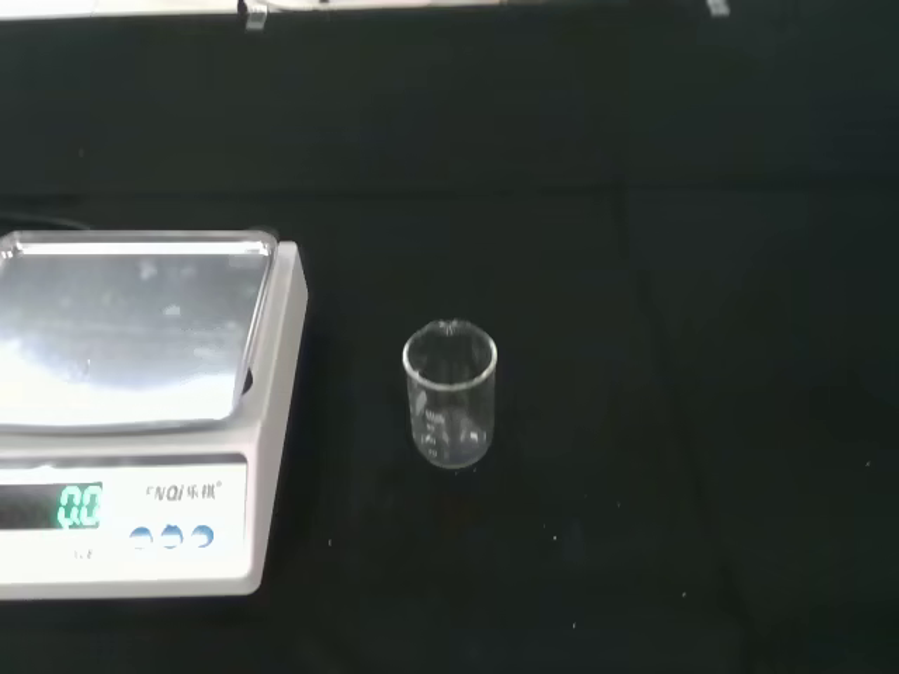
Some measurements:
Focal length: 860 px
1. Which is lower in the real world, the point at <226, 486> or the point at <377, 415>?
the point at <377, 415>
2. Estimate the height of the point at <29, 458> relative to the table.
55 mm
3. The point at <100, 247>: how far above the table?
72 mm
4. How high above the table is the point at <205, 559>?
28 mm
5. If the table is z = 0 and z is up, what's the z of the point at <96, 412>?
68 mm
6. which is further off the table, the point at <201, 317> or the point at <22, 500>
the point at <201, 317>
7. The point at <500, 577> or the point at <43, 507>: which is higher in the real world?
the point at <43, 507>
